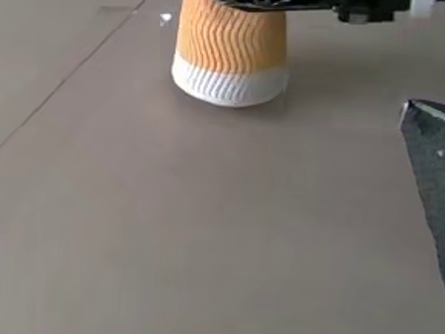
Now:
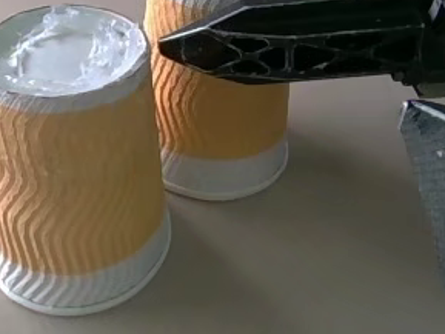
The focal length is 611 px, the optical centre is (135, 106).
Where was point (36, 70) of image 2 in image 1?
out of view
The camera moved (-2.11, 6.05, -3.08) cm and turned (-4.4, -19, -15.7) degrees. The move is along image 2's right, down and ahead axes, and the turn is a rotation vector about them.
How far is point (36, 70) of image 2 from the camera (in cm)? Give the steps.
Same point in image 1: out of view, so can't triangulate
Depth by eye ≈ 18.6 cm
